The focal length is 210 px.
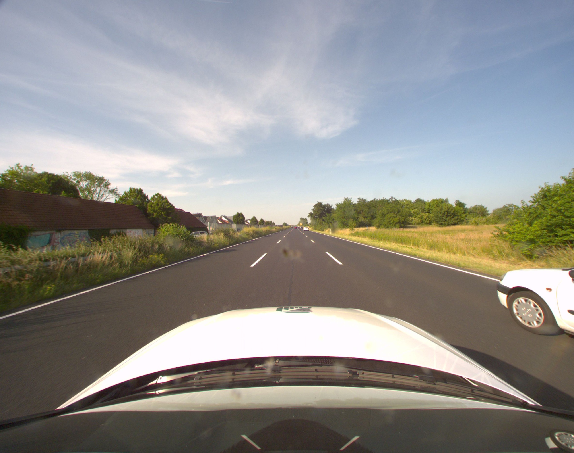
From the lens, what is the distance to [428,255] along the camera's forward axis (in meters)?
10.1

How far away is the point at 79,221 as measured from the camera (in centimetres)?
2570

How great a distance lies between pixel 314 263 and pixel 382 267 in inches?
101

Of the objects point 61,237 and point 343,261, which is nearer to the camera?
point 343,261

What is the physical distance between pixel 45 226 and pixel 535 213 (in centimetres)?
3907

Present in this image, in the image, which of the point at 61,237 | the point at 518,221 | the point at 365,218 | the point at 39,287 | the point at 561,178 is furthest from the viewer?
the point at 365,218

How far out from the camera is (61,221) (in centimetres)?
2366

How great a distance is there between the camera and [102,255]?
739 cm

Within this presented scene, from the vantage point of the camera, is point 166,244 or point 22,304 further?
point 166,244

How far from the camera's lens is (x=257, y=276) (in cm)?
669

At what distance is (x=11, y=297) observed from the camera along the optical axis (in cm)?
466

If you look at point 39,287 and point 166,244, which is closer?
point 39,287

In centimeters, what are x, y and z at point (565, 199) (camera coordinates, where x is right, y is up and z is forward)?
(1240, 114, 971)

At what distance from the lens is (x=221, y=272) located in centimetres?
741

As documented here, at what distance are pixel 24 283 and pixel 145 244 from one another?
442cm

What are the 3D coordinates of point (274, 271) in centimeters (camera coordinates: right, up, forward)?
(-57, -155, 731)

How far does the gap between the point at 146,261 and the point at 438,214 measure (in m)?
62.6

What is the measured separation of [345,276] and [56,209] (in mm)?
33449

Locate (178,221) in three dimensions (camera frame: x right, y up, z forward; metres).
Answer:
(-21.31, 0.67, 40.81)

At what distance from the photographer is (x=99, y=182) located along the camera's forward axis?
7823 centimetres

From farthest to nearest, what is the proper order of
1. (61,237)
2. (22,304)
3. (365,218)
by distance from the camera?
1. (365,218)
2. (61,237)
3. (22,304)

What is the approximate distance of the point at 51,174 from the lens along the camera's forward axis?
5236 centimetres

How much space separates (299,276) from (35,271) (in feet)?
22.4
